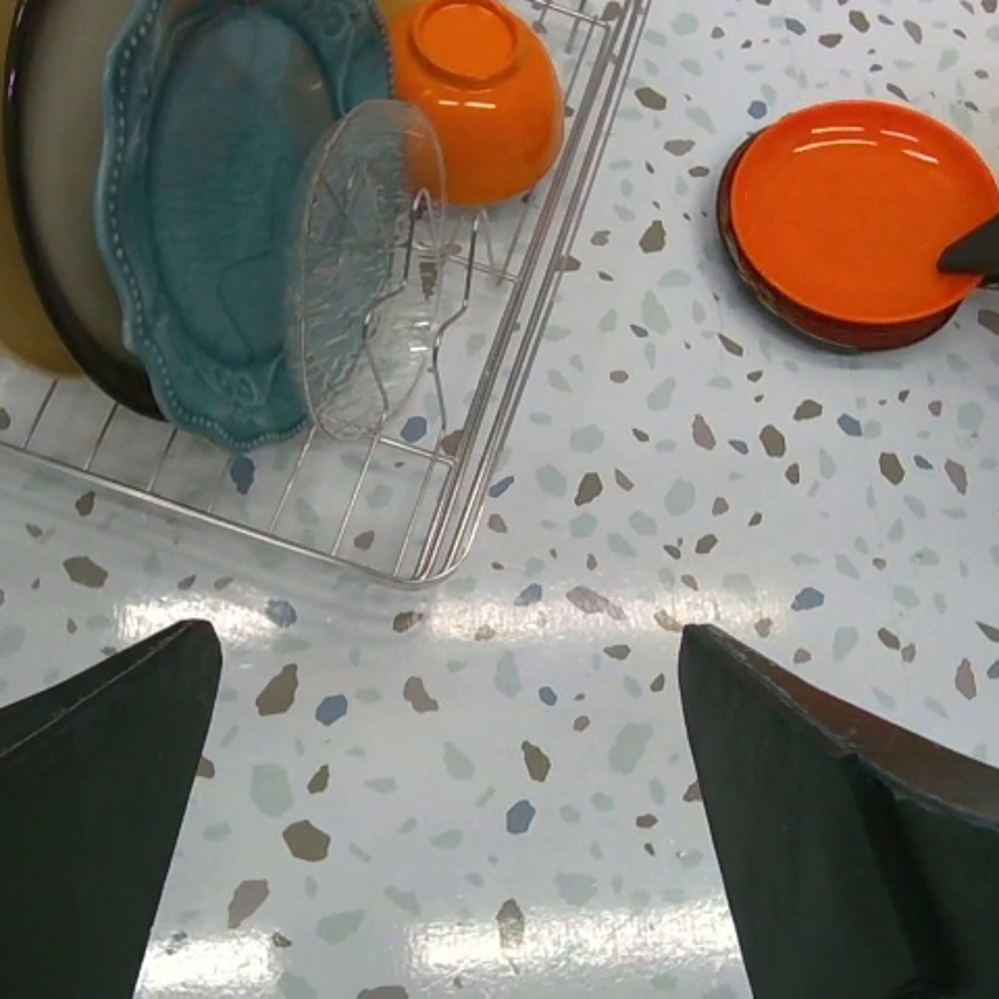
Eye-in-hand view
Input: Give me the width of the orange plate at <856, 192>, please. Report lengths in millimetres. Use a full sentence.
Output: The true width of the orange plate at <856, 192> is 131 millimetres.
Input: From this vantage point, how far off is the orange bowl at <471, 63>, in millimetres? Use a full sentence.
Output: The camera's distance to the orange bowl at <471, 63> comes out to 390 millimetres.
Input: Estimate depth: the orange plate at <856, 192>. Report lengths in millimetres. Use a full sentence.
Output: Looking through the camera, the orange plate at <856, 192> is about 481 millimetres away.
